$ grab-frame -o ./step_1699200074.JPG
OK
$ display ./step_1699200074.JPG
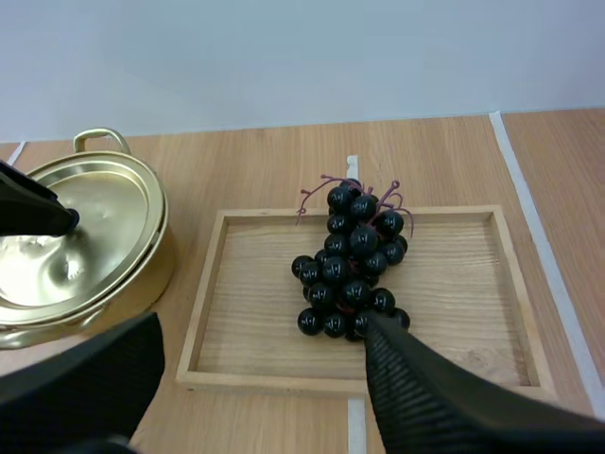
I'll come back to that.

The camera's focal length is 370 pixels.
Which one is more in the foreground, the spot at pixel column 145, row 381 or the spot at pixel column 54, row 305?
Of the spot at pixel column 145, row 381 and the spot at pixel column 54, row 305, the camera is closer to the spot at pixel column 145, row 381.
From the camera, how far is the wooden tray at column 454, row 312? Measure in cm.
Measured from the camera, the wooden tray at column 454, row 312 is 28.6 centimetres away.
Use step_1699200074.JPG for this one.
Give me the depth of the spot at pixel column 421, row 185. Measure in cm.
Along the camera's viewing axis, the spot at pixel column 421, row 185 is 37.0 centimetres out.
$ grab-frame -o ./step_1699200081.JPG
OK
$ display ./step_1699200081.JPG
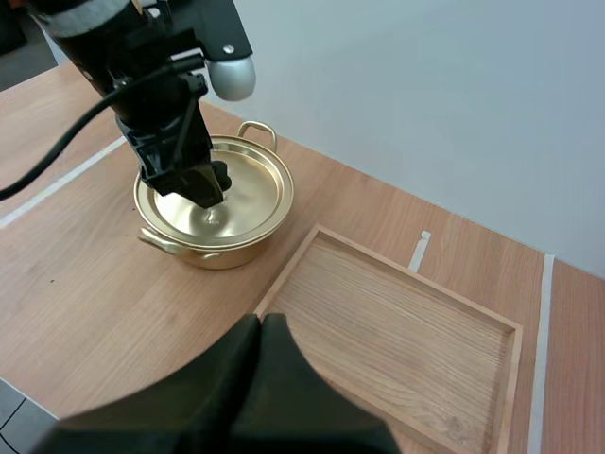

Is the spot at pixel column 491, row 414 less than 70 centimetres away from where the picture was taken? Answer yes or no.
yes
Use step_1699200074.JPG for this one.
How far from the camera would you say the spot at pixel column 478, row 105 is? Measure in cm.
The spot at pixel column 478, row 105 sits 40.8 centimetres from the camera.
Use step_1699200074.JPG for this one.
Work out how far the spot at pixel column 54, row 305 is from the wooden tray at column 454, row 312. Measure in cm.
A straight line from the spot at pixel column 54, row 305 to the wooden tray at column 454, row 312 would be 29.8 centimetres long.
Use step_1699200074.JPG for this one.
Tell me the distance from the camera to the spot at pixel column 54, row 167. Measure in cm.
Relative to the camera, the spot at pixel column 54, row 167 sits at a depth of 34.1 centimetres.
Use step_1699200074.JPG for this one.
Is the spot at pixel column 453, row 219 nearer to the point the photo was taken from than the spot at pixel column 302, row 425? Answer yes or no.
no
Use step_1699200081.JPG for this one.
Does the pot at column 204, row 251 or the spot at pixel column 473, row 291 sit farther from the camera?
Of the pot at column 204, row 251 and the spot at pixel column 473, row 291, the one farther from the camera is the spot at pixel column 473, row 291.
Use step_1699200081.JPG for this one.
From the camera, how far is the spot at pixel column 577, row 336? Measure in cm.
The distance between the camera and the spot at pixel column 577, row 336 comes out to 42.4 centimetres.
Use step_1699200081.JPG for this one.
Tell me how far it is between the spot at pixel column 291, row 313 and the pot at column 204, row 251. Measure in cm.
The vector from the spot at pixel column 291, row 313 to the pot at column 204, row 251 has a length of 11.3 centimetres.
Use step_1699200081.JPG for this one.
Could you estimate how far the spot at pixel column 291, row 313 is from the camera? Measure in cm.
The spot at pixel column 291, row 313 appears at a camera distance of 38.9 centimetres.
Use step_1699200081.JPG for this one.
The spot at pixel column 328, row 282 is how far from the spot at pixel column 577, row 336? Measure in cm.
The spot at pixel column 577, row 336 and the spot at pixel column 328, row 282 are 30.0 centimetres apart.
